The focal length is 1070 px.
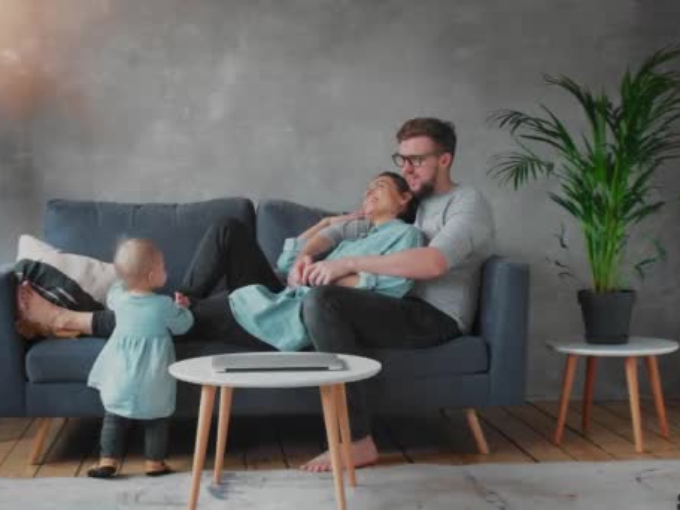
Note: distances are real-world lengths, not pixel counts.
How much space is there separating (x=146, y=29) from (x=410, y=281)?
1.57 m

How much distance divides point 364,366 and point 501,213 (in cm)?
183

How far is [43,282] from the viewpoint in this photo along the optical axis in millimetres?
3376

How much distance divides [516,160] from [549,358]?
0.83 metres

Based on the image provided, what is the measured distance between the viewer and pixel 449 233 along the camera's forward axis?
3.43 m

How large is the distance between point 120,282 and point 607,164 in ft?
5.62

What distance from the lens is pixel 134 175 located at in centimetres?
423

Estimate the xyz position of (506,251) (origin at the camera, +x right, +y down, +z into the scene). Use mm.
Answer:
(682, -15, 4446)

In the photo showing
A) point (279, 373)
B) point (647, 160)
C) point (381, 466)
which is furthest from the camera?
point (647, 160)

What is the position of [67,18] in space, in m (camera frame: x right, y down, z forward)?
(-1.06, -0.92, 4.15)

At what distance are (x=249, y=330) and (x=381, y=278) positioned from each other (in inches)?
17.8

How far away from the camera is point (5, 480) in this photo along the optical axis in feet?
10.2

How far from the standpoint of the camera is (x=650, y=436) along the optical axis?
12.4 ft

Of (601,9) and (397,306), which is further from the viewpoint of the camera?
(601,9)

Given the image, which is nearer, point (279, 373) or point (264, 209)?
point (279, 373)

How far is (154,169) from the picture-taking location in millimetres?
4239

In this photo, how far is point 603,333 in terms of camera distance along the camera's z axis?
372cm

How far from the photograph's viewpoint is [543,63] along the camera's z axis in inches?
174

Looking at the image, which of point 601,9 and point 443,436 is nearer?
point 443,436

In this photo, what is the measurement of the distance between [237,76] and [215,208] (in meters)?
0.62

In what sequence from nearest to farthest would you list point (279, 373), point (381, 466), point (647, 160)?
1. point (279, 373)
2. point (381, 466)
3. point (647, 160)

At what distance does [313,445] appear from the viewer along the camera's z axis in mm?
3605

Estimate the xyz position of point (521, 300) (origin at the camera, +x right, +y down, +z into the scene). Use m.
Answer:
(0.57, 0.14, 3.42)
